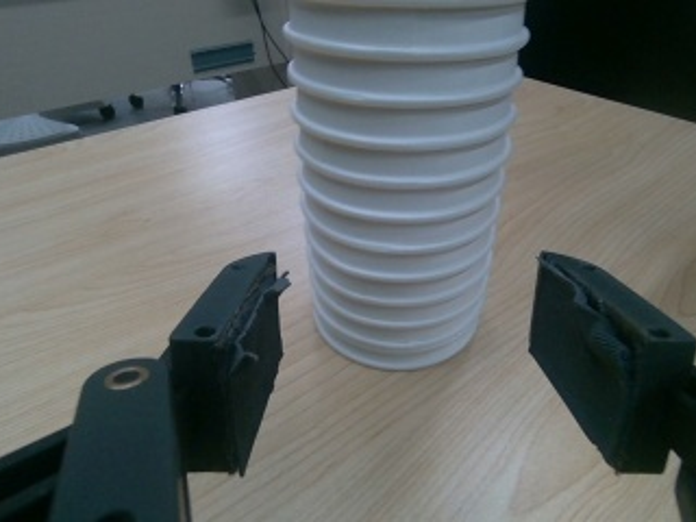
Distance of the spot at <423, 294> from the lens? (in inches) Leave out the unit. 7.7
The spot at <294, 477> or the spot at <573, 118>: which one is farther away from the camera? spot at <573, 118>
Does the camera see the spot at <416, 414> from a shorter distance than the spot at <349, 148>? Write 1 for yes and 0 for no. 0
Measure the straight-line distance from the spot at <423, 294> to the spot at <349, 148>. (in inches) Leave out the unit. 2.7
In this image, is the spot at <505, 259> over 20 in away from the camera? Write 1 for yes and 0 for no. 0
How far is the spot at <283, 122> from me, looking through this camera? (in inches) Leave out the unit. 18.5
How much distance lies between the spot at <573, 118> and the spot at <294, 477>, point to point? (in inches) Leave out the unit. 17.4
